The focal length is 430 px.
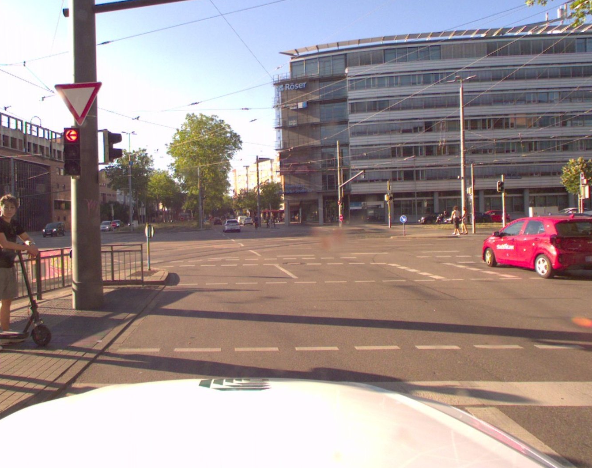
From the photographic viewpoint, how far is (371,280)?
10.7m

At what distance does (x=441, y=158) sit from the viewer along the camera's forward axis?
61.7 m

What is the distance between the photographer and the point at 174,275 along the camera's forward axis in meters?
11.5

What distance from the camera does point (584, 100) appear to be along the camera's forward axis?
6351 cm

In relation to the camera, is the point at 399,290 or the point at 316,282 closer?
the point at 399,290

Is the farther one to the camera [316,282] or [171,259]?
[171,259]

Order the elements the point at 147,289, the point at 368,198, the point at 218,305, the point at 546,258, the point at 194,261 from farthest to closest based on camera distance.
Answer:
the point at 368,198, the point at 194,261, the point at 546,258, the point at 147,289, the point at 218,305

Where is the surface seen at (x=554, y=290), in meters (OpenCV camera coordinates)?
(5.00, 1.08, 9.52)

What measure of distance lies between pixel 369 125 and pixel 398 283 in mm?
54157

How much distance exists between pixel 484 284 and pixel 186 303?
21.2 ft

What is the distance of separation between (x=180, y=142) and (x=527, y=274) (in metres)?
63.8

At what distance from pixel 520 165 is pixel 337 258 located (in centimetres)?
5518

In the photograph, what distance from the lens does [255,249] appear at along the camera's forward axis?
20750 mm

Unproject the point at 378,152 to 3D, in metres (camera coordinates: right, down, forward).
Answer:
(10.84, -11.21, 61.52)

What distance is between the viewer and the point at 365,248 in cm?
1981

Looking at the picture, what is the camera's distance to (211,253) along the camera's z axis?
1895 centimetres

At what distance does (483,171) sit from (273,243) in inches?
1822

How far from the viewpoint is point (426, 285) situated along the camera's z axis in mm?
9927

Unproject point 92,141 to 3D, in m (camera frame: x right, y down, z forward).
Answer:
(-3.61, -1.62, 7.03)

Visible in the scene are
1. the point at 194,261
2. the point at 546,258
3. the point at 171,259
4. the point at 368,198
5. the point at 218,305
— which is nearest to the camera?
the point at 218,305

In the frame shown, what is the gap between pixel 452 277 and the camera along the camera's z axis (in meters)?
11.2

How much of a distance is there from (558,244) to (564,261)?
0.57 meters

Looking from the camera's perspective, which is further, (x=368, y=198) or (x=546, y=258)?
(x=368, y=198)
